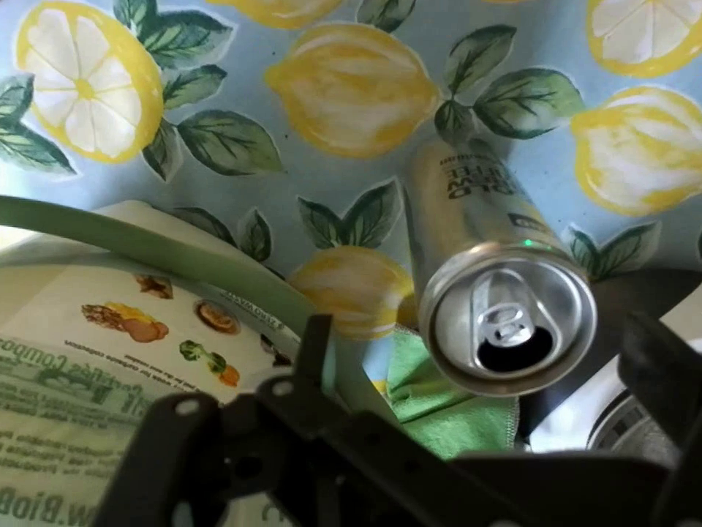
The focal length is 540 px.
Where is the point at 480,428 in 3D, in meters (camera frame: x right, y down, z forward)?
(0.078, 0.099, 0.318)

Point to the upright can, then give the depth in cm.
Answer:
(485, 213), 17.5 cm

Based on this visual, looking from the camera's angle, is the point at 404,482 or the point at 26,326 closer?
the point at 404,482

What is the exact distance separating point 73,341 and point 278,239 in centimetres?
14.6

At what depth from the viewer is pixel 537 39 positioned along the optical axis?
0.847ft

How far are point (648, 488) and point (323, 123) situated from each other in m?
0.233

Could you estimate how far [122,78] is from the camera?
27.7 cm

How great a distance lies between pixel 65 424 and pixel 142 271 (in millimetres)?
100

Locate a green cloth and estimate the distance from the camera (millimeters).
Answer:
(456, 417), 324 millimeters

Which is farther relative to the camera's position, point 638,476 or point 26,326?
point 26,326

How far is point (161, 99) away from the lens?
28.0cm

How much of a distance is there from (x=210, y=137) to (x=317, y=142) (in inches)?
2.22

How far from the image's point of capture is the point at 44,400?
147mm

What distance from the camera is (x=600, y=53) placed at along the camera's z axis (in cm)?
26.0

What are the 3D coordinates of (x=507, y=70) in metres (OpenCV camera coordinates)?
(0.078, -0.096, 0.265)

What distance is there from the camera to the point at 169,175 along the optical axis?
0.298m

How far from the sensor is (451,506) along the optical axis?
73 millimetres

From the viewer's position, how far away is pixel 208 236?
0.291 meters
